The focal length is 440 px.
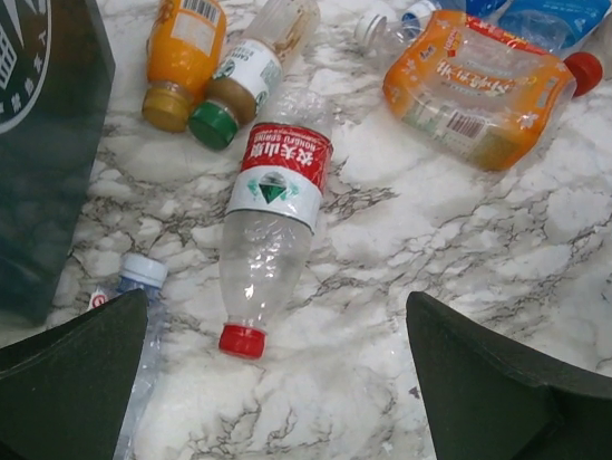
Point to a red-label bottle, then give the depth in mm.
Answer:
(270, 197), 326 mm

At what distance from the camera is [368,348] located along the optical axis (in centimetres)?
34.6

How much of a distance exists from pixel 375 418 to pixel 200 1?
1.233 feet

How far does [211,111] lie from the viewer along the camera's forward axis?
0.361m

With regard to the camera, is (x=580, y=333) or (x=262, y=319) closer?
(x=262, y=319)

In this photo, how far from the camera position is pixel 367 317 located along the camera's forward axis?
0.356m

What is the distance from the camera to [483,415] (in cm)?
8.8

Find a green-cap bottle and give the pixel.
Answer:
(253, 68)

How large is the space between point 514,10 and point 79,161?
44.9 centimetres

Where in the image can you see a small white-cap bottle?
(136, 280)

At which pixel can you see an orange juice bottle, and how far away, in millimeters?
(186, 51), 370 millimeters

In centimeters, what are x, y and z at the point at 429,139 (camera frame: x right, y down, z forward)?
(11.9, -8.7, 42.6)

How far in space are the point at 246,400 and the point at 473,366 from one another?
0.263 meters

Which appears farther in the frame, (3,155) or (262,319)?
(262,319)

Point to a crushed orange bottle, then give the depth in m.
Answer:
[482,85], 0.396 m

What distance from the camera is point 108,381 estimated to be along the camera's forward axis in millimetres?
116

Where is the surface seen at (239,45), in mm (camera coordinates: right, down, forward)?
(-58, -161, 384)

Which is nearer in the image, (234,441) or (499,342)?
(499,342)

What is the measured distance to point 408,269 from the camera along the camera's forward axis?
375mm

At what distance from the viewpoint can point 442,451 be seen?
114mm

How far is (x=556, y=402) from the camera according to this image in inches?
2.51

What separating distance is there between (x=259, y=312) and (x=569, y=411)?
26.0 cm
